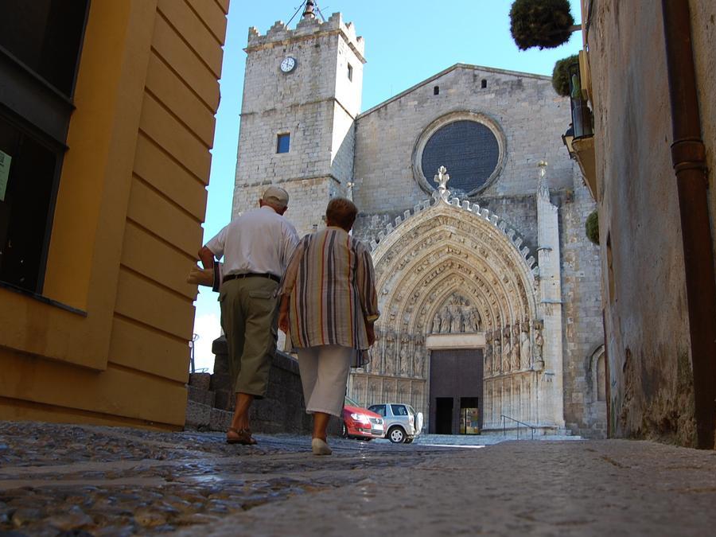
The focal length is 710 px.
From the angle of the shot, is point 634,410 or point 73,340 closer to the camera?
point 73,340

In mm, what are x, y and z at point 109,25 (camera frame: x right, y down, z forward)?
(-1864, -1820, 5347)

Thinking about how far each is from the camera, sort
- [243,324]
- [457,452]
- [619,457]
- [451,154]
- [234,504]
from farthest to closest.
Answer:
[451,154] → [243,324] → [457,452] → [619,457] → [234,504]

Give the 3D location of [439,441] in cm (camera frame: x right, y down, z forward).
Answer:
(208, 443, 1806)

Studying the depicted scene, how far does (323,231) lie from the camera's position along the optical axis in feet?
13.4

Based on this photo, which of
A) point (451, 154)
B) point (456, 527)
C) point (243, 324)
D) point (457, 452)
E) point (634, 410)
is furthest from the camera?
point (451, 154)

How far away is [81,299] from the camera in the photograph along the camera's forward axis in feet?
15.3

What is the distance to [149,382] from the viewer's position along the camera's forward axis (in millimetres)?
5397

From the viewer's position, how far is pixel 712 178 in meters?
3.29

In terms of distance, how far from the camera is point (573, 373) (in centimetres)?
1984

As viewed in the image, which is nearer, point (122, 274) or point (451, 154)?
point (122, 274)

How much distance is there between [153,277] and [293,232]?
63.9 inches

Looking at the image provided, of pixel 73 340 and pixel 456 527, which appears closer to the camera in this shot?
pixel 456 527

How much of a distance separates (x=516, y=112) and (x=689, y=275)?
2213 centimetres

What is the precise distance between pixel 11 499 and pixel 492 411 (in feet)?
69.0

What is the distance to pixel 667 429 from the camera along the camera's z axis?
4.16m

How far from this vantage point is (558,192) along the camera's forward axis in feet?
73.3

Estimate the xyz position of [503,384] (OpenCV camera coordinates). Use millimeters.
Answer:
(4415, 3531, 21480)

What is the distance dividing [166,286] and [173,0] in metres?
2.43

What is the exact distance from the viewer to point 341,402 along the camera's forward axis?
3.91 metres

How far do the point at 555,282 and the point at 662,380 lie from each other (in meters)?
16.8

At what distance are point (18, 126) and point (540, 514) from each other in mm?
4536

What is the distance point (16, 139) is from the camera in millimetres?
4677
